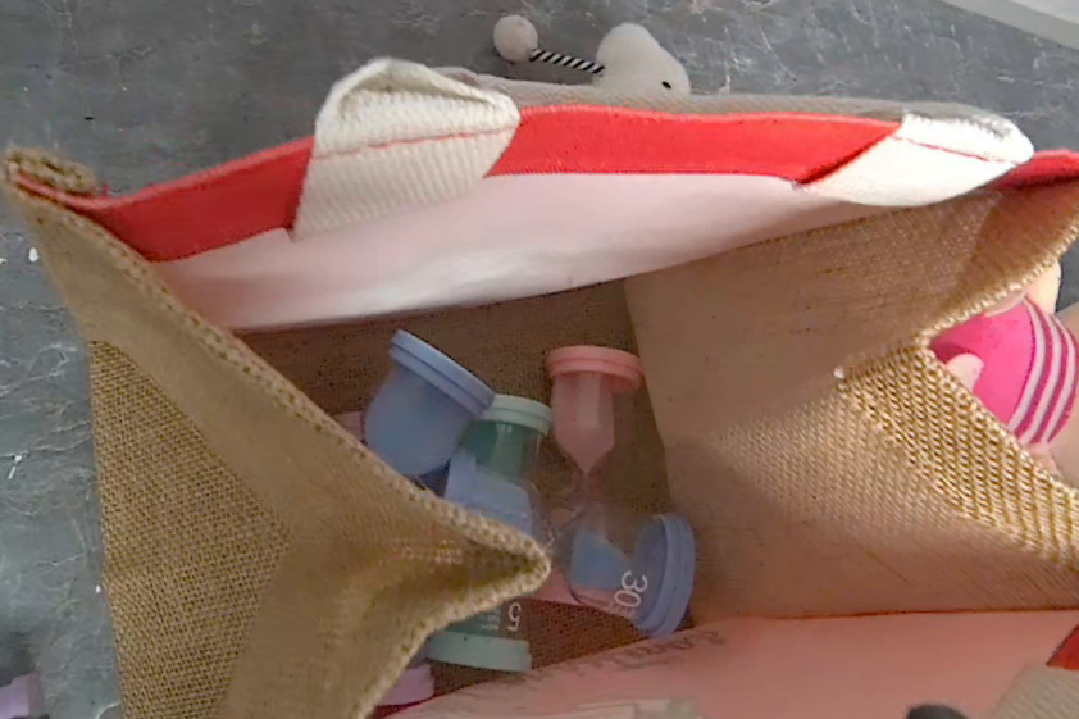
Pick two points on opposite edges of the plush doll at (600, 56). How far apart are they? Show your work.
True span ~ 9.1 cm
Edges: (496, 50), (676, 62)
Span in pixels = sqrt((676 - 496)**2 + (62 - 50)**2) = 180 px
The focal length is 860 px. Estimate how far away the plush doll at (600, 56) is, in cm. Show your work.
Distance = focal length * true span / span in pixels = 860 * 9.1 / 180 = 43.5 cm
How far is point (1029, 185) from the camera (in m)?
0.22
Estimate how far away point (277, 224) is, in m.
0.18
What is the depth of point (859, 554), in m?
0.26
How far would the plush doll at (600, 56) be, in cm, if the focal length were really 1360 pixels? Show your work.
Distance = focal length * true span / span in pixels = 1360 * 9.1 / 180 = 68.8 cm
